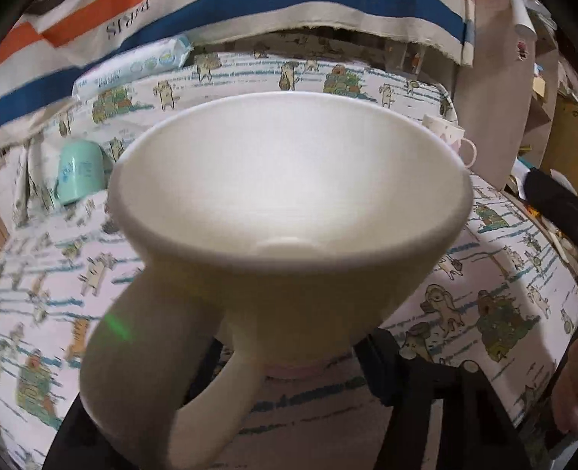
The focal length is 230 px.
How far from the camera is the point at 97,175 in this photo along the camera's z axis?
262 millimetres

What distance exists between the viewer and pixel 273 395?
10.3 centimetres

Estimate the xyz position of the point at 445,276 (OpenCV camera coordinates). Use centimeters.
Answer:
(13.4, 3.3, 16.5)

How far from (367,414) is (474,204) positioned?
33.7cm

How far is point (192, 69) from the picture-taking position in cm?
26.7

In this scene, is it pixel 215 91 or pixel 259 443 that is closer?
pixel 259 443

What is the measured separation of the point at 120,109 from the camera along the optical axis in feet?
0.852

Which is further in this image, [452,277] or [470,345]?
[452,277]

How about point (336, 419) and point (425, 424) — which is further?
point (336, 419)

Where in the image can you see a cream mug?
(287, 205)

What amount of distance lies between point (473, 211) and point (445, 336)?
23.0 cm

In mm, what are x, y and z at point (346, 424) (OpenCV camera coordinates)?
(31, 100, 91)

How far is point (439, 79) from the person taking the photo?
383mm

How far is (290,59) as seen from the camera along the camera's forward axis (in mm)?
302

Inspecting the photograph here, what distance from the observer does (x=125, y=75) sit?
0.228m

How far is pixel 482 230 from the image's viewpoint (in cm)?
22.3

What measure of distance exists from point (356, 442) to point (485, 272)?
0.193 m

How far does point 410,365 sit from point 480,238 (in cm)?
24.2
